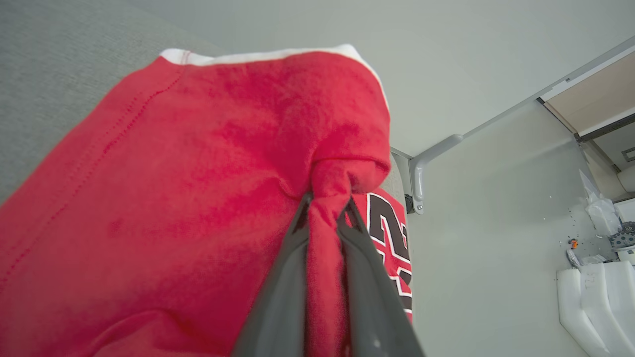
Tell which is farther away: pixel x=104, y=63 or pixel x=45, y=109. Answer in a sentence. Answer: Pixel x=104, y=63 is the farther one.
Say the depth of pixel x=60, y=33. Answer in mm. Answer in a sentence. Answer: It's 160 mm away.
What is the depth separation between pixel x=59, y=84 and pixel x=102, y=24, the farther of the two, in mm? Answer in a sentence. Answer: It's 35 mm deeper.
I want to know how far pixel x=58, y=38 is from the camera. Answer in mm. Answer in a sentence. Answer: I'd estimate 158 mm.
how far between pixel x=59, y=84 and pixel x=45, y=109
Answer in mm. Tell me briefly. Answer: Around 21 mm.
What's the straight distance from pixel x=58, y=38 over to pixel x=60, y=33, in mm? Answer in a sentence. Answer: It's about 5 mm.
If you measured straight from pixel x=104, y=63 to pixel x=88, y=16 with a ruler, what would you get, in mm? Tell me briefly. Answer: Close to 51 mm.
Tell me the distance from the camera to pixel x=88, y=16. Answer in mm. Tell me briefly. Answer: Maybe 179 mm.
